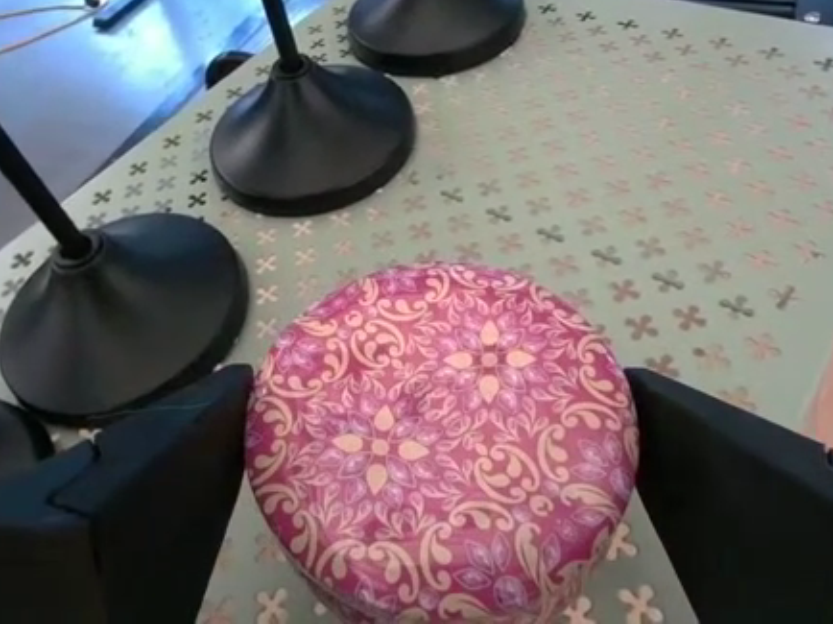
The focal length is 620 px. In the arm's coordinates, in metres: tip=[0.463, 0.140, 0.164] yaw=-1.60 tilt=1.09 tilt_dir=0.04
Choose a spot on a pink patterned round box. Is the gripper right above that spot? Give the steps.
Pink patterned round box: at (438, 434)
Where the gripper would land: (433, 392)
Gap right in the image ≈ 0.001 m
Gap up in the image ≈ -0.017 m
Image right, in the arm's axes = (cos(yaw), sin(yaw)) = (cos(-1.60), sin(-1.60)) = (-0.029, -1.000)
Image up, in the arm's axes = (-sin(yaw), cos(yaw)) = (1.000, -0.029)
Move = gap right × image right + gap up × image up = 0.001 × (-0.029, -1.000) + (-0.017) × (1.000, -0.029) = (-0.017, -0.001) m
Goal = tip + move = (0.463, 0.140) + (-0.017, -0.001) = (0.446, 0.139) m
Length of the move = √((-0.017)² + (-0.001)²) = 0.017 m
Lined up (within 0.02 m)? 0.017 < 0.02, so yes
